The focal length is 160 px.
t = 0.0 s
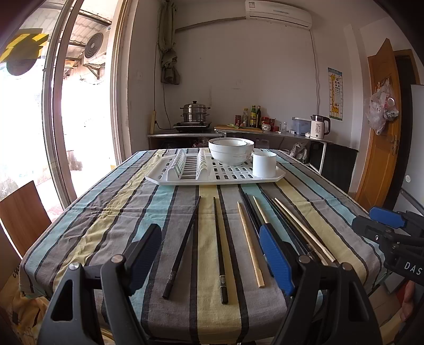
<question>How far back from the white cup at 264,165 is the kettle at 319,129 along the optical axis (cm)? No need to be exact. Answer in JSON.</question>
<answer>{"answer_cm": 80}</answer>
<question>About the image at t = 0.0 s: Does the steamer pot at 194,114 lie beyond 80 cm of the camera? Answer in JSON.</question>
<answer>{"answer": true}</answer>
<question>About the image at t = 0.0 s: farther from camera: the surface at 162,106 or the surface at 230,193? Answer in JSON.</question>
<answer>{"answer": "surface at 162,106"}</answer>
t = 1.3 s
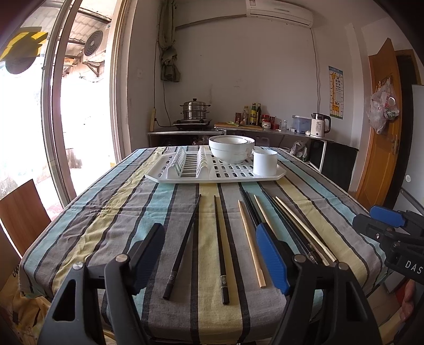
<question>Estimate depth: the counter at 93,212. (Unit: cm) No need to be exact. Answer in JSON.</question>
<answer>{"answer_cm": 27}</answer>
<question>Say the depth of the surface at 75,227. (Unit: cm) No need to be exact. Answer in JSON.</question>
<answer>{"answer_cm": 22}</answer>
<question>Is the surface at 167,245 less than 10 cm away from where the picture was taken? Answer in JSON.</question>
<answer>{"answer": false}</answer>
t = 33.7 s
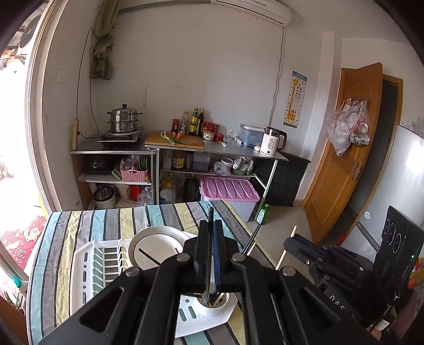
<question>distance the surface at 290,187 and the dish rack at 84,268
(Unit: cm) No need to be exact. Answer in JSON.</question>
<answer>{"answer_cm": 210}</answer>
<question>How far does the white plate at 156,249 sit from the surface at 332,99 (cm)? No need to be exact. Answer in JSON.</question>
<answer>{"answer_cm": 219}</answer>
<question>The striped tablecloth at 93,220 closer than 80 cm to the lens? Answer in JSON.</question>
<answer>{"answer": true}</answer>
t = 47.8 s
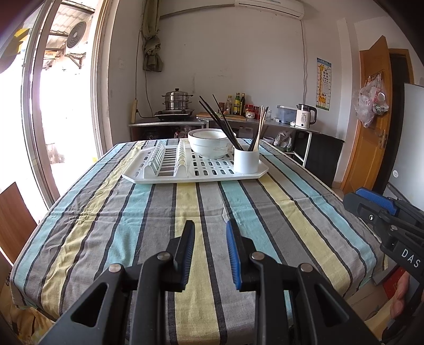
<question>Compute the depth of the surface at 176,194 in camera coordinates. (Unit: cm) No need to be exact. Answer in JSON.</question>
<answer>{"answer_cm": 34}</answer>
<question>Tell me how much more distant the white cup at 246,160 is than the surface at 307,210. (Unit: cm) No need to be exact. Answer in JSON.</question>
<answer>{"answer_cm": 10}</answer>
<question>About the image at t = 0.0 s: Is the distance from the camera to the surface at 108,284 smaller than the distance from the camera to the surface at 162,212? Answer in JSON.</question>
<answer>{"answer": true}</answer>
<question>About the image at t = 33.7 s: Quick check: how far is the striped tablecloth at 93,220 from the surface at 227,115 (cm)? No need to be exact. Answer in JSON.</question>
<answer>{"answer_cm": 145}</answer>
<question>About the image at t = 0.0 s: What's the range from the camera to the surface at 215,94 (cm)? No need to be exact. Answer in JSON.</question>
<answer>{"answer_cm": 168}</answer>
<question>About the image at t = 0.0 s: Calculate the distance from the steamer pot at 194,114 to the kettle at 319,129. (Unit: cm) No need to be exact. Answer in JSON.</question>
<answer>{"answer_cm": 121}</answer>
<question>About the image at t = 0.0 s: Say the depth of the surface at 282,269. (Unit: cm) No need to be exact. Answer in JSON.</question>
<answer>{"answer_cm": 7}</answer>
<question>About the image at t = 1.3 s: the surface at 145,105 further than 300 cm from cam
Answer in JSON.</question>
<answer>{"answer": false}</answer>
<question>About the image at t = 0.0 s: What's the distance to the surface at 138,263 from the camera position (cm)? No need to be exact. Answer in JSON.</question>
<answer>{"answer_cm": 7}</answer>
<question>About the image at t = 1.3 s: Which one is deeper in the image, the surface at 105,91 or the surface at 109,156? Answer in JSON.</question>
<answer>{"answer": "surface at 109,156"}</answer>
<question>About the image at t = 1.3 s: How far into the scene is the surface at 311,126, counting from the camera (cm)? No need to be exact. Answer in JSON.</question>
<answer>{"answer_cm": 130}</answer>
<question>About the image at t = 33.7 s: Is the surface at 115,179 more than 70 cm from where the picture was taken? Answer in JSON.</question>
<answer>{"answer": true}</answer>
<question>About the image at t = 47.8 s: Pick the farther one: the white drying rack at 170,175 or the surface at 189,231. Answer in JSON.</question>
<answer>{"answer": "white drying rack at 170,175"}</answer>
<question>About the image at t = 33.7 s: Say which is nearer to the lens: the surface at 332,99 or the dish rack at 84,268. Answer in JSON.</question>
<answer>{"answer": "dish rack at 84,268"}</answer>
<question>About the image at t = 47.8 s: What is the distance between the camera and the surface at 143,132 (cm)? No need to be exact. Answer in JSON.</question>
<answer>{"answer_cm": 152}</answer>
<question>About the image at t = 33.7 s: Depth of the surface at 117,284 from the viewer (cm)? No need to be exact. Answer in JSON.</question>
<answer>{"answer_cm": 5}</answer>
